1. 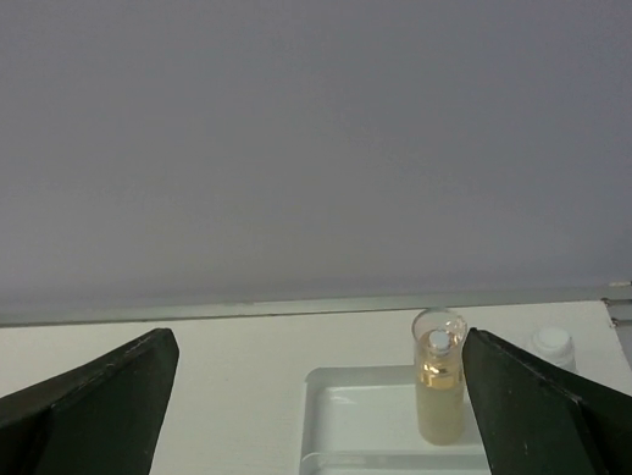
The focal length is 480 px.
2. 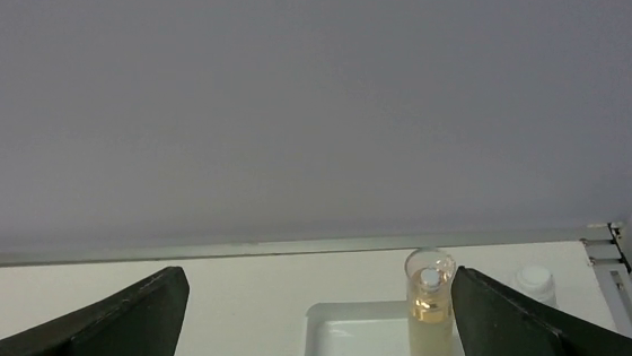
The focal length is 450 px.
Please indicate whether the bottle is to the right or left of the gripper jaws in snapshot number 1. Right
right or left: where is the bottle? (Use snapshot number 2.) Right
